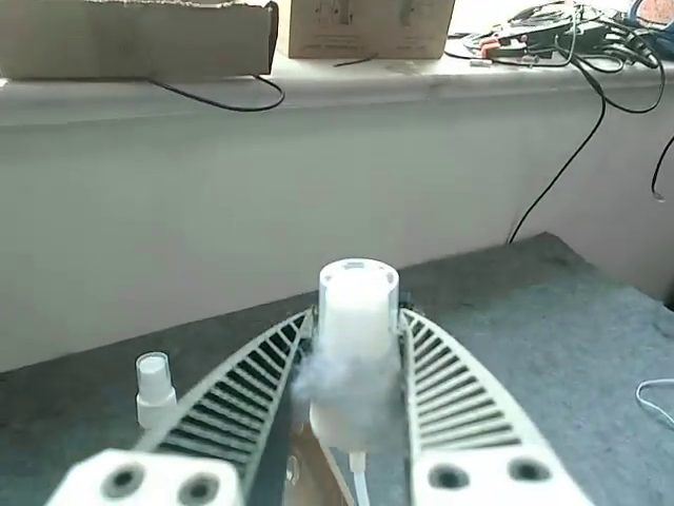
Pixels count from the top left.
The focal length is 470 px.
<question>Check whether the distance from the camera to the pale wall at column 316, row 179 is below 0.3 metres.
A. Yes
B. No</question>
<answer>B</answer>
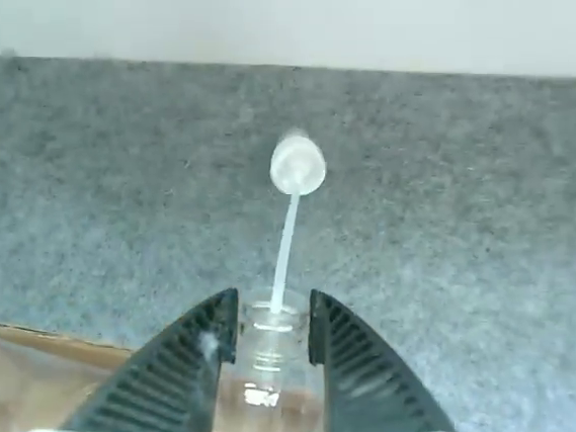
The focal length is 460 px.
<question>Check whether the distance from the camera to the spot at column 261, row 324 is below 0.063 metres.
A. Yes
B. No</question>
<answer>B</answer>
